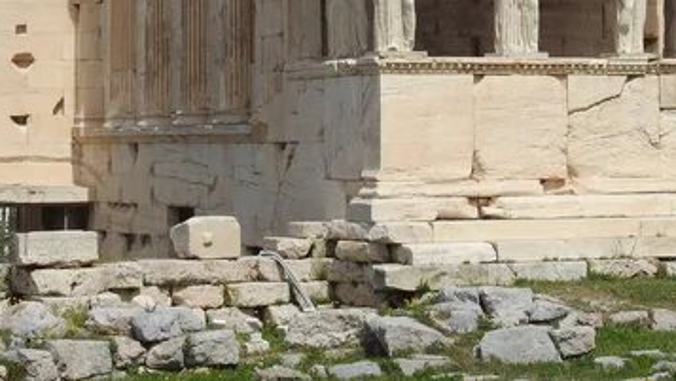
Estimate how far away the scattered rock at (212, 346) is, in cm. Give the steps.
Edge pixels: (183, 348), (240, 348)
Actual span ≈ 40.8 cm
Span in the image = 240 - 183 = 57 px
Focal length ≈ 2670 px
Depth = focal length * actual span / span in the image = 2670 * 40.8 / 57 = 1911.2 cm
